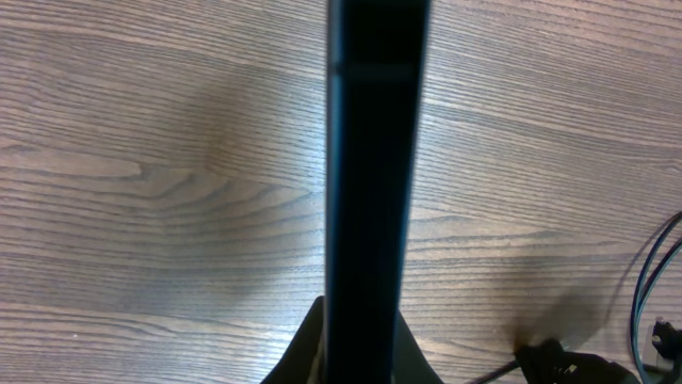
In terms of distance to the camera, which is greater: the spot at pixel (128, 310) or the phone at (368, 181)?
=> The spot at pixel (128, 310) is farther.
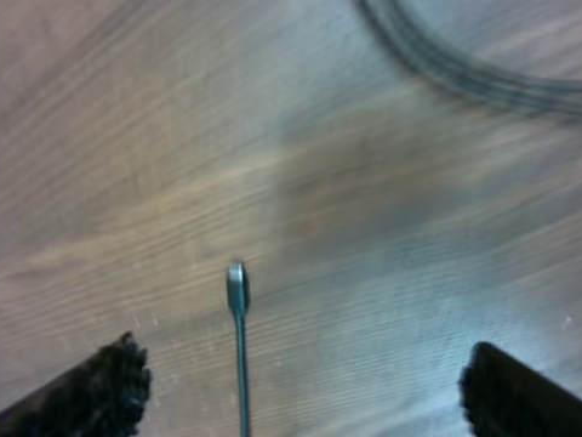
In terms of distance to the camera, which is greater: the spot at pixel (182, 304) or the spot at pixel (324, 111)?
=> The spot at pixel (182, 304) is farther.
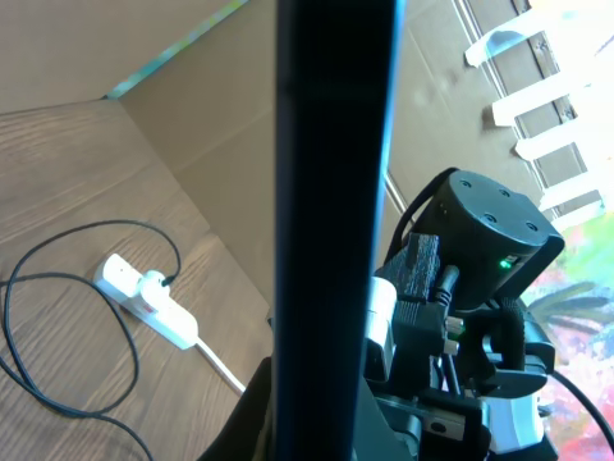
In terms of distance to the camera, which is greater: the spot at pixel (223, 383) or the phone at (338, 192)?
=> The spot at pixel (223, 383) is farther.
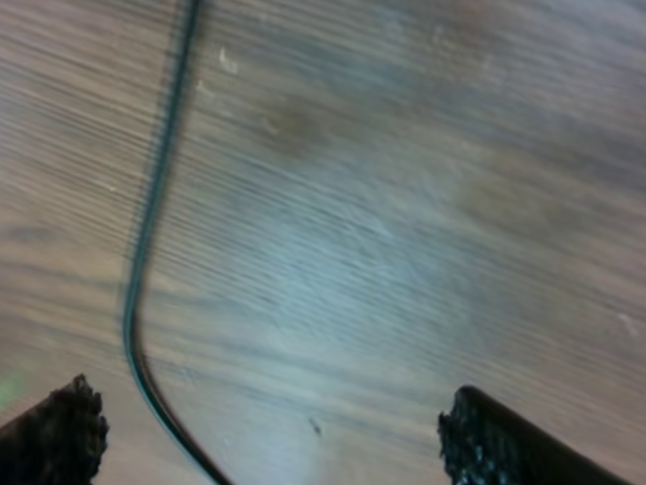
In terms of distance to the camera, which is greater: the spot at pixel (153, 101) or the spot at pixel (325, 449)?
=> The spot at pixel (325, 449) is farther.
